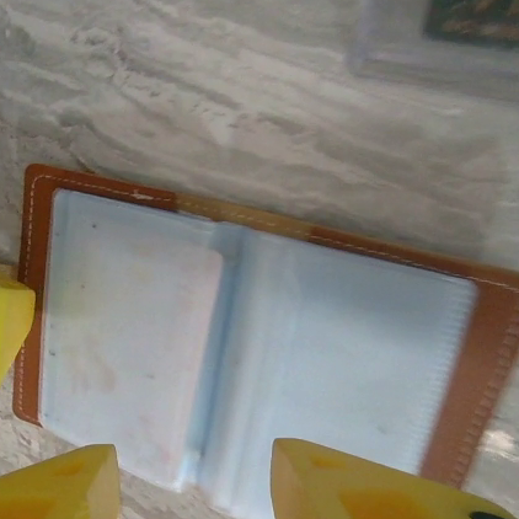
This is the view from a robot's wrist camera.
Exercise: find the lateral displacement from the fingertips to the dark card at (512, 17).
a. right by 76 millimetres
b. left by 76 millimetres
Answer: a. right by 76 millimetres
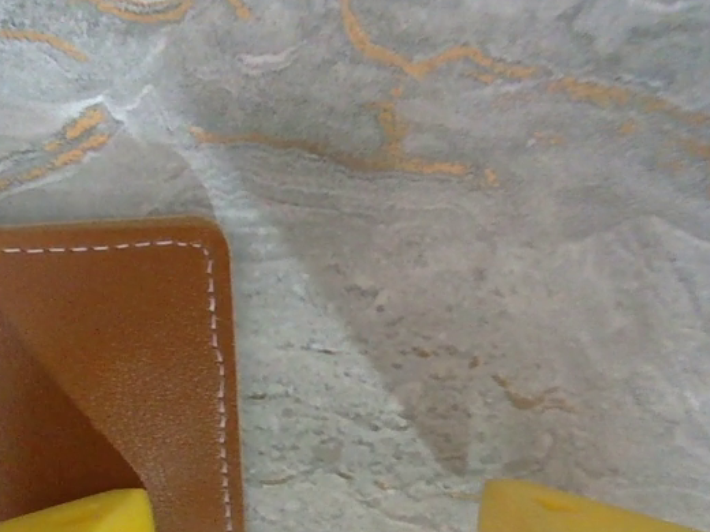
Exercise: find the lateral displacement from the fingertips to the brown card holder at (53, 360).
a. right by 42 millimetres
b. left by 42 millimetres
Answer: b. left by 42 millimetres
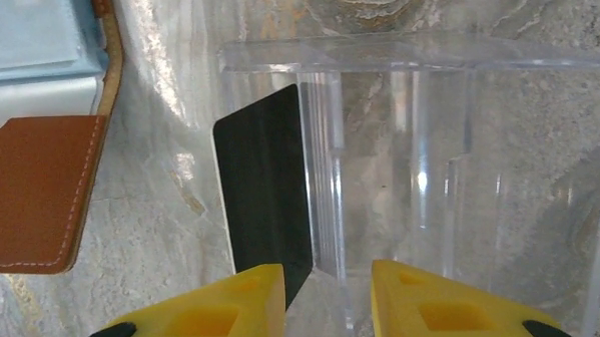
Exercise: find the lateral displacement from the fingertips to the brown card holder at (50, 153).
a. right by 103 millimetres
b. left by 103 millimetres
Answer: b. left by 103 millimetres
